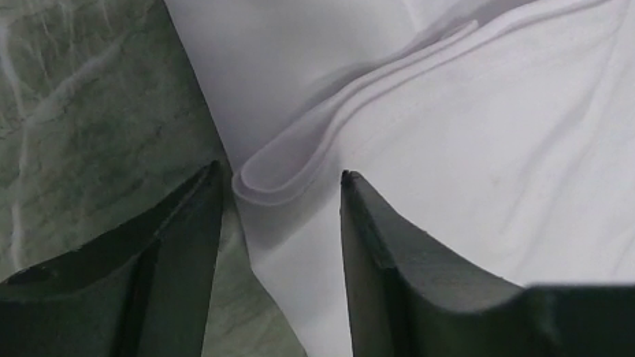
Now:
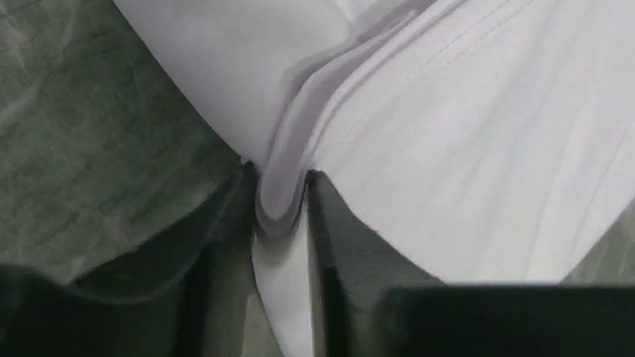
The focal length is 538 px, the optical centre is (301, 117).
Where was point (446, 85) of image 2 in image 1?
[522, 90]
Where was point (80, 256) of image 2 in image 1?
hidden
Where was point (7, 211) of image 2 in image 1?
[74, 169]
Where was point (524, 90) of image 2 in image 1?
[596, 105]
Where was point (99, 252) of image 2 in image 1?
hidden
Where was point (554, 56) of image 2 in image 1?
[629, 73]
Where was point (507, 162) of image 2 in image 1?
[569, 178]
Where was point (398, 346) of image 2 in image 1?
on the gripper
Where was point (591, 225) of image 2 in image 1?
out of view
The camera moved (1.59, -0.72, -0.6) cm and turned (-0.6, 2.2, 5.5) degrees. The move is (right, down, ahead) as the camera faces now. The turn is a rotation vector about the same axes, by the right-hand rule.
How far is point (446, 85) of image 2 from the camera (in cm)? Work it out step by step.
In image 1: (522, 90)
Lens distortion: small
Corrected for the turn = (522, 90) rotated by (0.6, -2.2, -5.5) degrees = (495, 65)
Parallax in x = 495 - 446 = 49 px
Pixels from centre = 495 - 301 = 194 px
Depth = (focal length * move right - pixels from centre * move ahead) / parallax = (538 * 1.59 - 194 * (-0.6)) / 49 = (855.42 - (-116.4)) / 49 = 971.82 / 49 = 19.8 cm
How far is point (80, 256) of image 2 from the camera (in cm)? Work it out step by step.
In image 1: hidden, so can't triangulate
Depth by eye: about 15.7 cm
